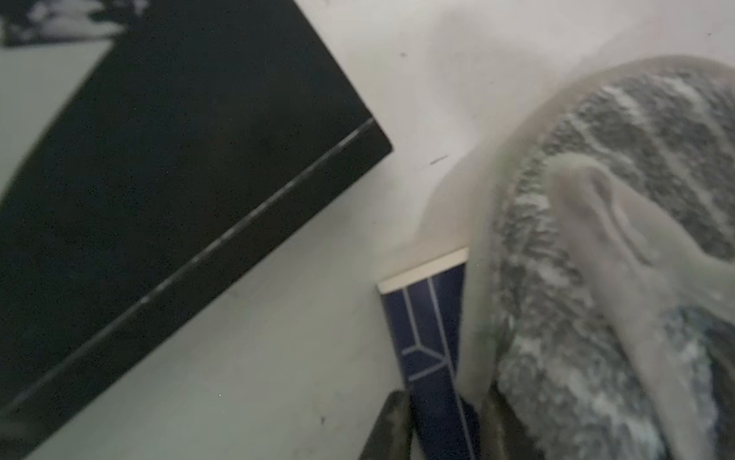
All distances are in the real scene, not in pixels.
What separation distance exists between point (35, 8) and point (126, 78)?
15 millimetres

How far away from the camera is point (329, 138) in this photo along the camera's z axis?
0.267ft

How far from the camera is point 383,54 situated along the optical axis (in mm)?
88

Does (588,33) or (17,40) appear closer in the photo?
(17,40)

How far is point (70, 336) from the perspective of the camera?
0.080 m

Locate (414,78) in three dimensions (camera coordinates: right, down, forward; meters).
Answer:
(0.010, -0.031, 0.090)

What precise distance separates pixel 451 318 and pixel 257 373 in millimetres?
40

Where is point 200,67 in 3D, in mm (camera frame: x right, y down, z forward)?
(-28, -26, 77)

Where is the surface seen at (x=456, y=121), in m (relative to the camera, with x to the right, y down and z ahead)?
(0.020, -0.023, 0.092)

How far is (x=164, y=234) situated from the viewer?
0.080m

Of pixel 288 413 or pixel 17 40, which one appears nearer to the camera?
pixel 17 40

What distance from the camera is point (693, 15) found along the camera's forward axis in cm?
9.8

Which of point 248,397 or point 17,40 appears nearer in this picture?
point 17,40

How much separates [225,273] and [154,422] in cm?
3.0

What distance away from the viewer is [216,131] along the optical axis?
7.9 centimetres

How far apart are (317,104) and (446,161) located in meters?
0.031

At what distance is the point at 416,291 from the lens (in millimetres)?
94

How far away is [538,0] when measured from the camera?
0.297 feet

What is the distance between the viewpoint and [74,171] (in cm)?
7.7

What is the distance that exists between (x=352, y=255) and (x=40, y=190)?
0.166 ft

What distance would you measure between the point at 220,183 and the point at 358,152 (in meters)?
0.024
